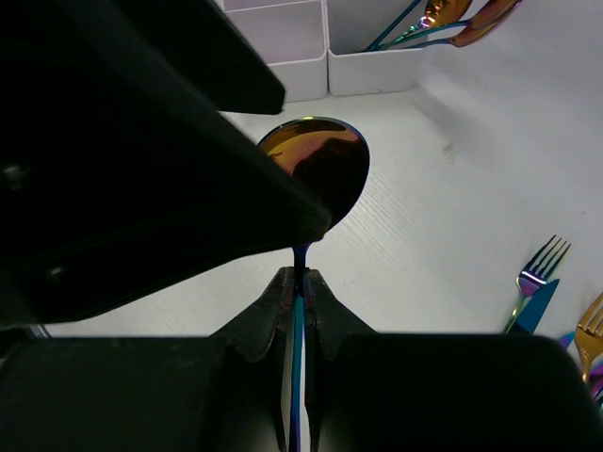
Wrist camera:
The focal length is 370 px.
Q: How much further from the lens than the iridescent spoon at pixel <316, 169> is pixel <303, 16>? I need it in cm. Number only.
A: 23.5
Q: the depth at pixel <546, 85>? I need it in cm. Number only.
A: 39.1
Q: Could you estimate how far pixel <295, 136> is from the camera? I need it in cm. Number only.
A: 11.0
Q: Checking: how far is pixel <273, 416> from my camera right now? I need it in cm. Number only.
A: 6.1
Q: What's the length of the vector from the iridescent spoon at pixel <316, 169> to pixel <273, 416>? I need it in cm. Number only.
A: 7.5
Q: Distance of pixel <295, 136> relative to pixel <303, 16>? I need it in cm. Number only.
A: 29.7
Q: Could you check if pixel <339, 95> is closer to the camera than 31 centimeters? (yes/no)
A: no
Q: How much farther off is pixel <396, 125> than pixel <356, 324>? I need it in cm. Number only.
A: 31.0
